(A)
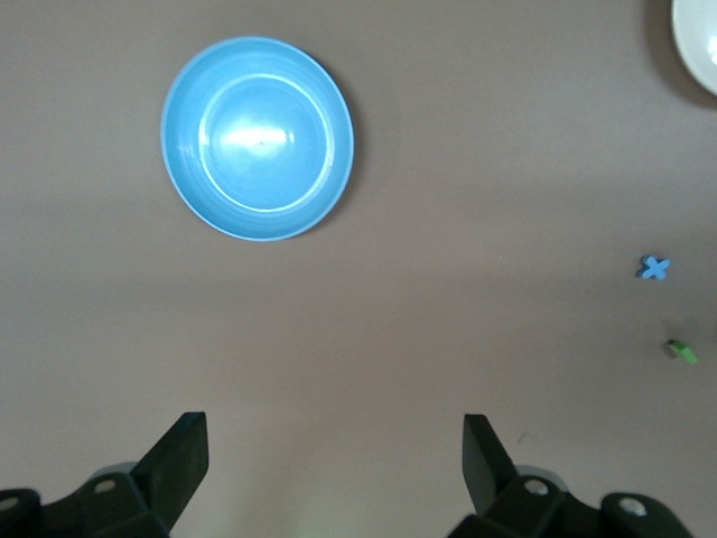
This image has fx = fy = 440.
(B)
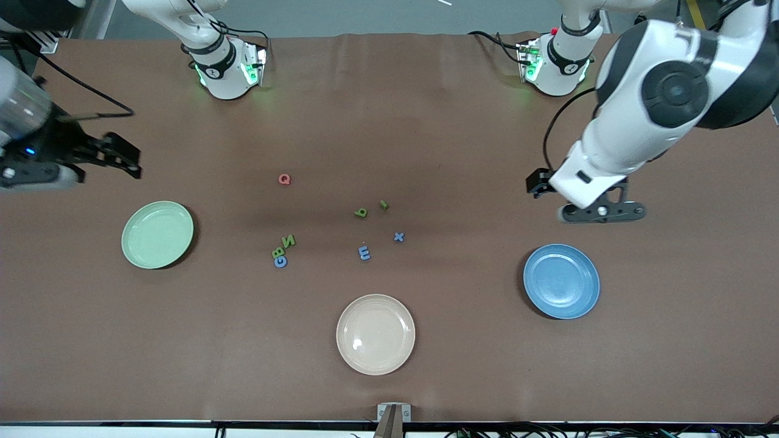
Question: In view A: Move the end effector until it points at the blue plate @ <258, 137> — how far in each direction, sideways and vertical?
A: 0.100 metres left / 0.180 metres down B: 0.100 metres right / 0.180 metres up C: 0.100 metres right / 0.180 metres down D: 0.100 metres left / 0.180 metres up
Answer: D

